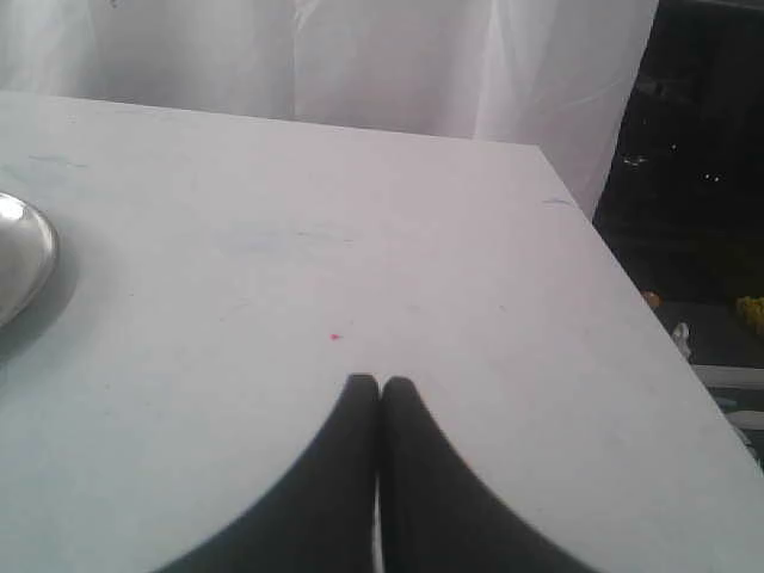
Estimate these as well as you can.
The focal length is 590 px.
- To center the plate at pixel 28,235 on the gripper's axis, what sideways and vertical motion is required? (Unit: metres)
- The gripper should go 0.258m left and 0.067m down.
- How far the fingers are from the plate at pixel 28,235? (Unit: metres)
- The plate at pixel 28,235 is 0.417m away.
